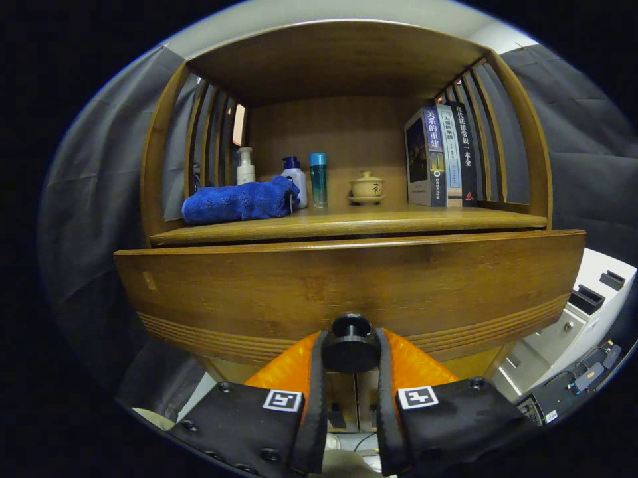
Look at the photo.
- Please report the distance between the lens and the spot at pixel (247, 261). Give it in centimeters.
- Its depth is about 14 centimeters.
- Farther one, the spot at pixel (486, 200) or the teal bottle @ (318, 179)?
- Probably the teal bottle @ (318, 179).
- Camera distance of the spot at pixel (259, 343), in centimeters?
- Maybe 15 centimeters.
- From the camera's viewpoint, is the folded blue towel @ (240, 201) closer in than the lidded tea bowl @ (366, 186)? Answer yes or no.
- yes
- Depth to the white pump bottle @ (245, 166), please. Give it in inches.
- 17 inches or so.
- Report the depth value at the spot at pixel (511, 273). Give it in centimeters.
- Roughly 12 centimeters.
